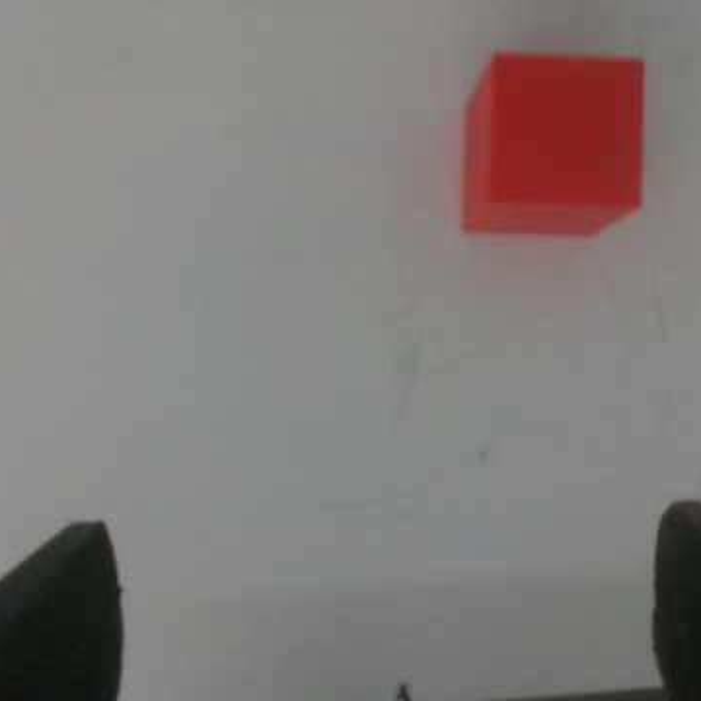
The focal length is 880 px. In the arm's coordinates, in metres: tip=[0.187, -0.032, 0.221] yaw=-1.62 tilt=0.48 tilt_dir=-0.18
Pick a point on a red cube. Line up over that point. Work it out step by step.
Red cube: pixel (553, 113)
Spot straight below the gripper: (352, 483)
Offset right in the picture ≈ 0.065 m
Offset up in the picture ≈ 0.114 m
Picture right, in the arm's axes = (cos(yaw), sin(yaw)) = (cos(-1.62), sin(-1.62)) = (-0.049, -0.999)
Picture up, in the arm's axes = (-sin(yaw), cos(yaw)) = (0.999, -0.049)
Move = offset right × picture right + offset up × picture up = 0.065 × (-0.049, -0.999) + 0.114 × (0.999, -0.049) = (0.111, -0.071) m
Target = tip + move = (0.187, -0.032) + (0.111, -0.071) = (0.298, -0.103) m
Length of the move = √(0.111² + (-0.071)²) = 0.132 m
Already lined up (within 0.02 m)? 0.132 ≥ 0.02, so no
